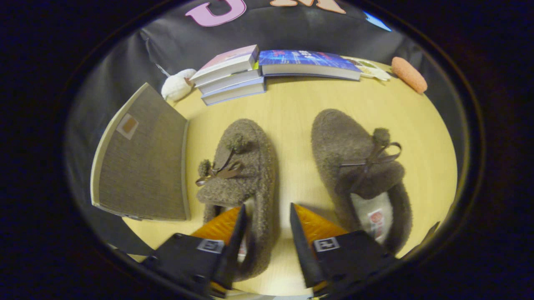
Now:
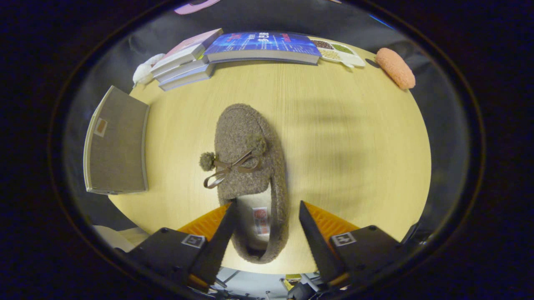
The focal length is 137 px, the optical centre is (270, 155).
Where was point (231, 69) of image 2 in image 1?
[287, 84]
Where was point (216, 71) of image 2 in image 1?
[270, 86]
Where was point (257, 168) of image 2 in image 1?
moved
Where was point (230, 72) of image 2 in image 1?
[287, 88]
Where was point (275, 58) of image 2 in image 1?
[329, 75]
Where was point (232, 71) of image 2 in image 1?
[287, 86]
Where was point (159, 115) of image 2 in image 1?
[202, 130]
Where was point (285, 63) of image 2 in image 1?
[335, 80]
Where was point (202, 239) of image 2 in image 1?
on the gripper
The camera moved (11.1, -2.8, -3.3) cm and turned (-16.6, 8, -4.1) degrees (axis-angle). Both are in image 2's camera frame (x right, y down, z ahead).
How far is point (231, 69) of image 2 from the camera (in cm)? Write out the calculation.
In image 1: (287, 84)
Lens distortion: too large to triangulate
Depth ≈ 25.3 cm
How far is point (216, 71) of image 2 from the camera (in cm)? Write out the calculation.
In image 1: (270, 86)
Lens distortion: too large to triangulate
Depth ≈ 25.5 cm
